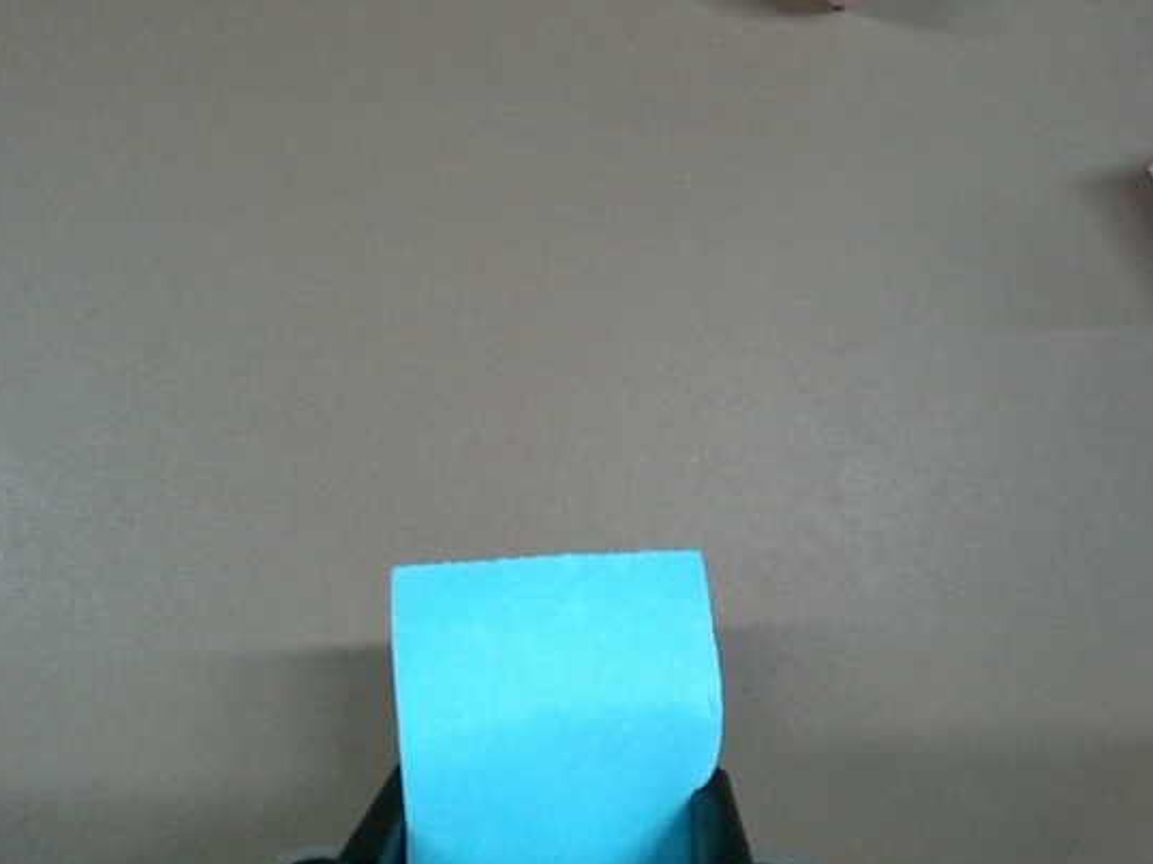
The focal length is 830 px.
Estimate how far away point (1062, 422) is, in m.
0.264
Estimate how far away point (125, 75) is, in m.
0.233
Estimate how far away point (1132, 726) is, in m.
0.252
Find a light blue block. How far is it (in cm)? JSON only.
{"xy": [559, 711], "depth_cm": 13.7}
